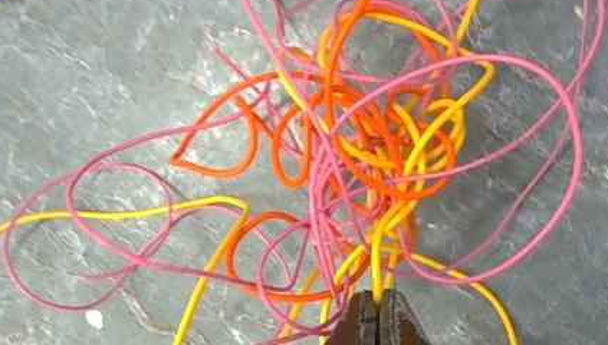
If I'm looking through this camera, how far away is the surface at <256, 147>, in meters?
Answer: 0.208 m.
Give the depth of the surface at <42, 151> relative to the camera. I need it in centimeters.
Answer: 23.7 cm.
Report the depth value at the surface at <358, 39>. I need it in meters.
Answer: 0.201 m.
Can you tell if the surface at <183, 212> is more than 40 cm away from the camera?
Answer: No.
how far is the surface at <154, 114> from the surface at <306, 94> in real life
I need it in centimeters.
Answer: 5.5 cm.
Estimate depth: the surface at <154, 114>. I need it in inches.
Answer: 8.8 in.
